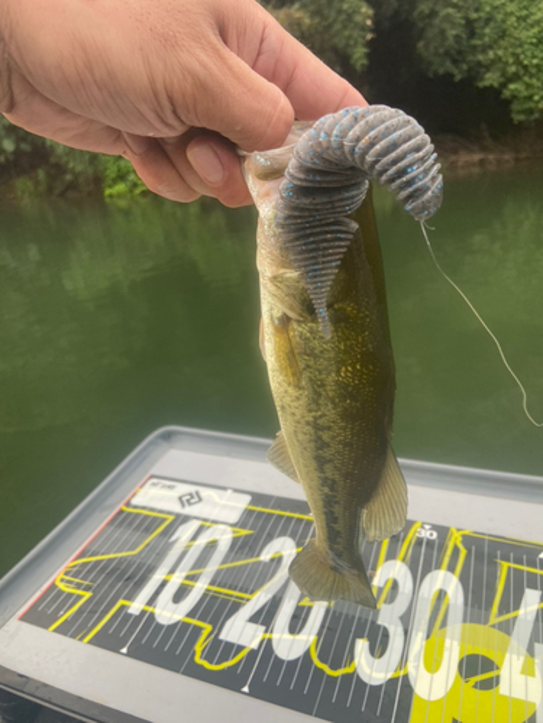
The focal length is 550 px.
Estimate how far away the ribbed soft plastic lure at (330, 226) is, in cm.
19.4
